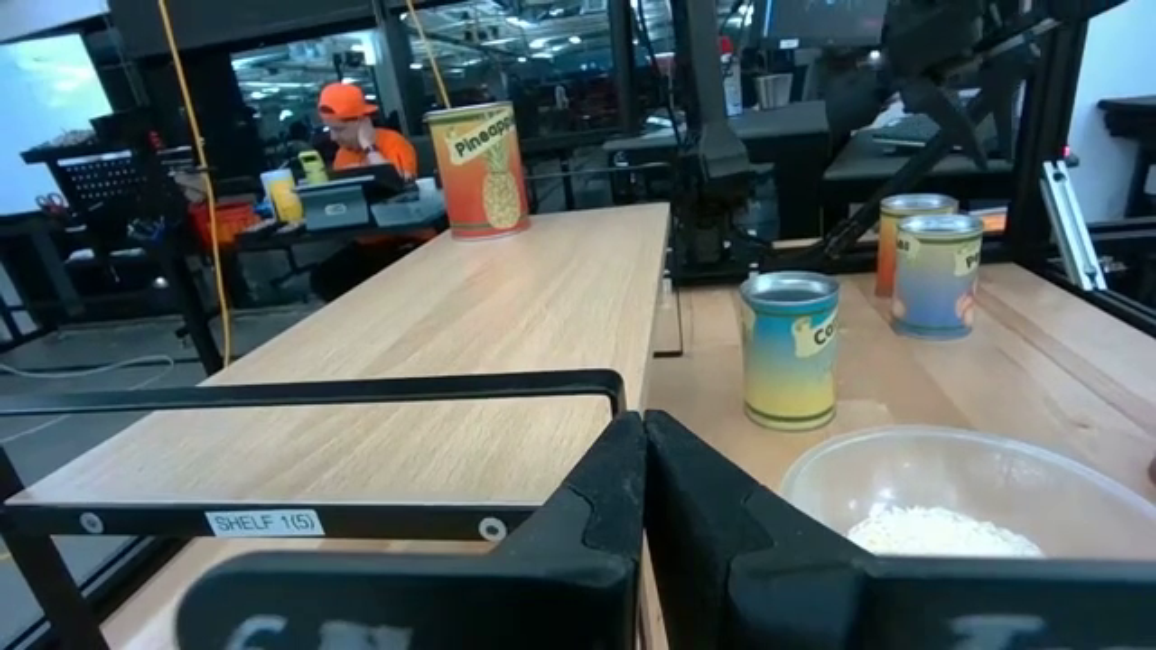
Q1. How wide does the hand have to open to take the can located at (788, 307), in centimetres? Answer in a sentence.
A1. The physical width of the can located at (788, 307) comes out to 6.3cm.

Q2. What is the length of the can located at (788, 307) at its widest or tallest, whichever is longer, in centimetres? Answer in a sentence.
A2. The overall length of the can located at (788, 307) works out to 11.6cm.

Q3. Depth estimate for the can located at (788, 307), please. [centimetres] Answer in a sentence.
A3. From where the picture was taken, the can located at (788, 307) is about 39.0cm away.

